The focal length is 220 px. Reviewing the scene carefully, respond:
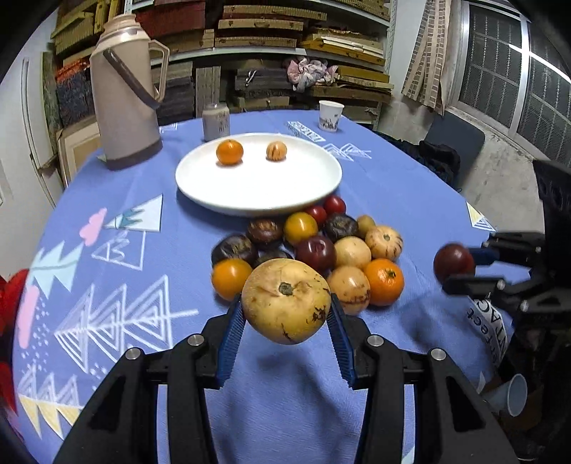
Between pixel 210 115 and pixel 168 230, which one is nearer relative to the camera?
pixel 168 230

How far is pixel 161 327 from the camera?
0.550 feet

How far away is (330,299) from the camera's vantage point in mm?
106

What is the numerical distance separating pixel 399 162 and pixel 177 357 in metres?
0.559

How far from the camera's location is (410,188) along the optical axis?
0.377 metres

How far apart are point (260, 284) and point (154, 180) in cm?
35.7

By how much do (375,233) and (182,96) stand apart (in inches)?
56.88

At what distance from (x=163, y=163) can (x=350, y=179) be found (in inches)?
14.91

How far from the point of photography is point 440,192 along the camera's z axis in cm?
38.6

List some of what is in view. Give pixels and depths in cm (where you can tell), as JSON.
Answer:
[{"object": "white plate", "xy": [258, 188], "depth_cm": 31.7}, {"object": "plum", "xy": [453, 262], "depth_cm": 13.0}, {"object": "beige thermos jug", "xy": [124, 97]}, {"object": "large yellow fruit", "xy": [286, 302], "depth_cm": 9.6}, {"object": "grey can", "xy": [215, 121], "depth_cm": 42.3}, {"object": "small striped fruit", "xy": [276, 151], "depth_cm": 36.7}]

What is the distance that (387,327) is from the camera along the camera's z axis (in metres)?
0.185

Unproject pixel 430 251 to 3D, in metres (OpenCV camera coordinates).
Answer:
(0.202, 0.012, 0.261)

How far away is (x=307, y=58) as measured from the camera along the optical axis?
112.3 centimetres

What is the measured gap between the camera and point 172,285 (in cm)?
20.0

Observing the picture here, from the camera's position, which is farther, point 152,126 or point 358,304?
point 152,126

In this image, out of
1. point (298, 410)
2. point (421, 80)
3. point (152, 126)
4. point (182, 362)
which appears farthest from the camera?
point (421, 80)

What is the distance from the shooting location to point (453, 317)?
18.7cm

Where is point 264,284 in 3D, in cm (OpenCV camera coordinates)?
(-1.1, 2.0, 10.4)
